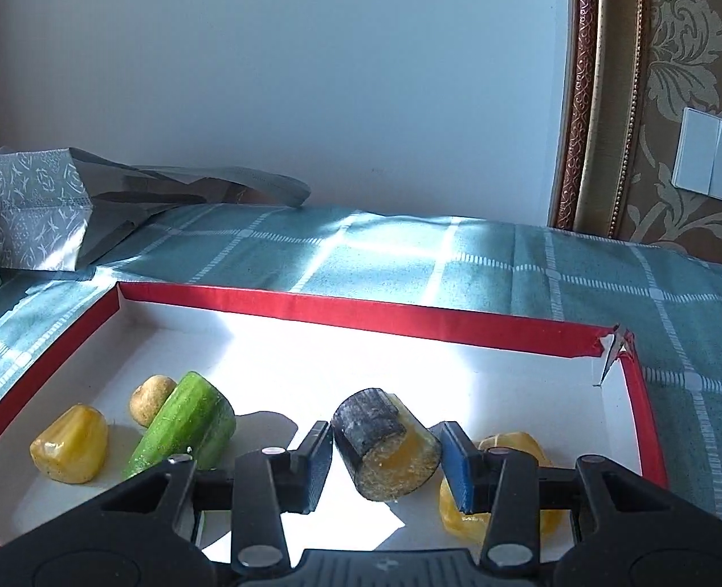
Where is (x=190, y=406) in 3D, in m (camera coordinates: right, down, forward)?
(-0.072, 0.046, 0.164)

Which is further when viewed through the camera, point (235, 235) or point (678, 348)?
point (235, 235)

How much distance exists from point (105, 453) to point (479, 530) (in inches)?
6.90

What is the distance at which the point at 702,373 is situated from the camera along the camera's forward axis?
0.203 metres

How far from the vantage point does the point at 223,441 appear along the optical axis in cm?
16.9

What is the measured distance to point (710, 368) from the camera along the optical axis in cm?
20.4

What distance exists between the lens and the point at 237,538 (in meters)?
0.059

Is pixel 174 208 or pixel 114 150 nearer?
pixel 174 208

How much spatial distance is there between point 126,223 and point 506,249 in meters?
0.368

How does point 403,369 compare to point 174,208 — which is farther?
point 174,208

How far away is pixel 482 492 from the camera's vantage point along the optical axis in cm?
8.8

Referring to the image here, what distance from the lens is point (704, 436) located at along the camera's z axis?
0.165 metres

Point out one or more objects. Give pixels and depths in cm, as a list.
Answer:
- green cucumber (185, 428): 15.7 cm
- red-walled box (333, 309): 23.0 cm
- small round brownish fruit (151, 400): 18.0 cm

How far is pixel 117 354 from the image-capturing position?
0.792ft

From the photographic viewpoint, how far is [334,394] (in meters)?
0.205

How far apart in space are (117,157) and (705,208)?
89.2cm

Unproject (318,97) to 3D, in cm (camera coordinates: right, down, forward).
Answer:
(-5.7, -25.7, 51.5)

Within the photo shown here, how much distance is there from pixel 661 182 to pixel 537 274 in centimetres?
21.8
